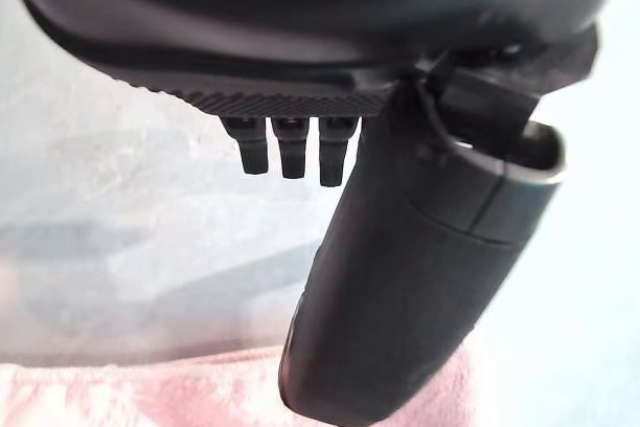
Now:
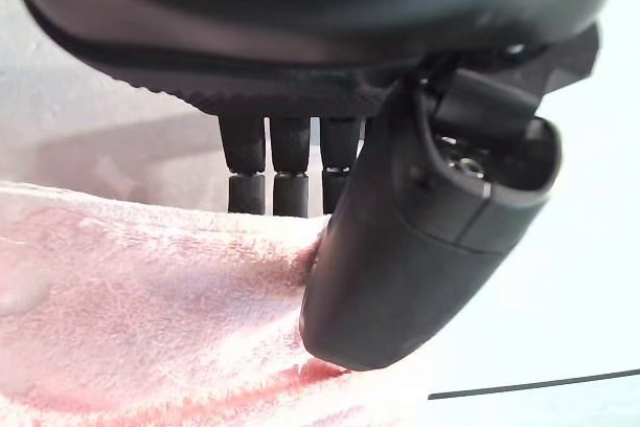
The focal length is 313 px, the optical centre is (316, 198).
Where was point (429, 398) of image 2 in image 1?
out of view
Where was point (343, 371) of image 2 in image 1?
out of view
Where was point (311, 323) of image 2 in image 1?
on the gripper
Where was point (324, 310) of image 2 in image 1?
on the gripper
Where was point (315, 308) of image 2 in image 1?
on the gripper
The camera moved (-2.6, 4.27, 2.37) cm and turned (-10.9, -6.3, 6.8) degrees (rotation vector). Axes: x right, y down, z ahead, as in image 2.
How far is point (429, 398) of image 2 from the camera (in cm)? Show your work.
In image 1: out of view, so can't triangulate
Depth by eye ~ 12.6 cm
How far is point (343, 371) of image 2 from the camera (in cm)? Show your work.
In image 1: out of view, so can't triangulate
Depth by eye ~ 12.5 cm
